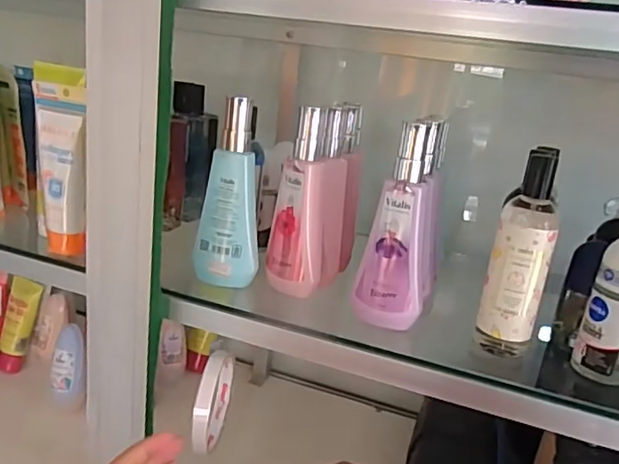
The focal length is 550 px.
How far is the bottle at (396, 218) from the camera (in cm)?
42.1
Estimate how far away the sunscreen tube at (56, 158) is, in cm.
47.6
